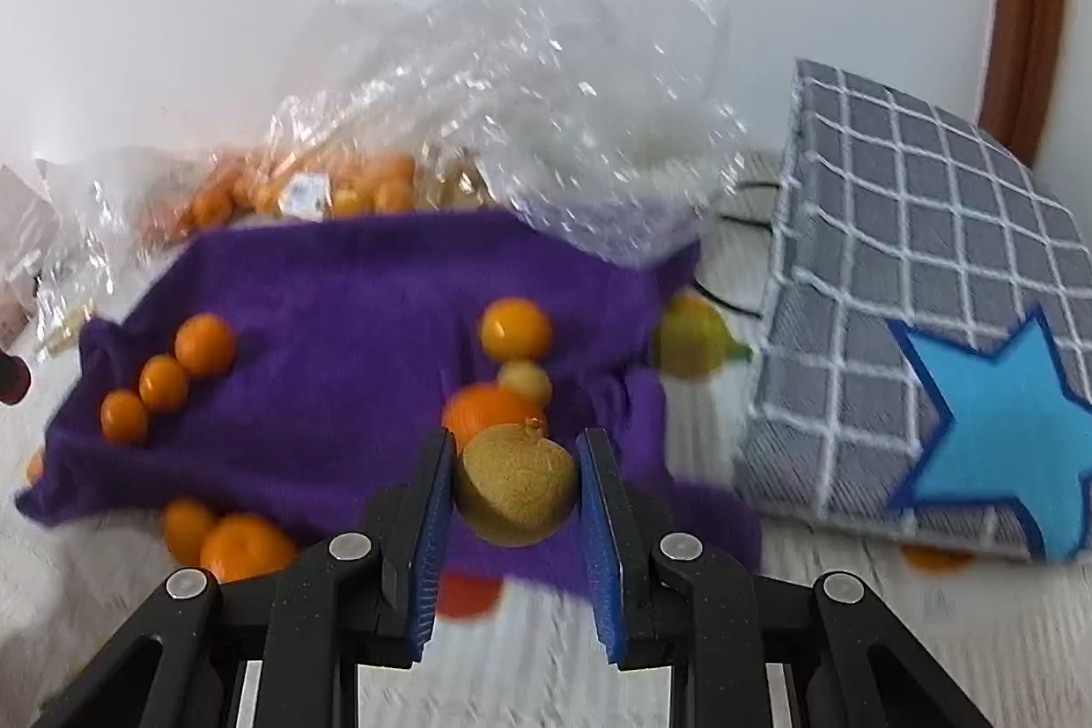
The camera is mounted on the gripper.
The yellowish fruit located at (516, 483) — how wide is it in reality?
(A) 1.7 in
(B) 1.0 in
(B)
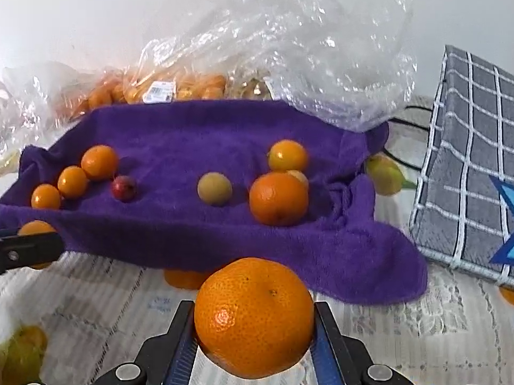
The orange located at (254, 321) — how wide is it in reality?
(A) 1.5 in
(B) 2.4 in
(A)
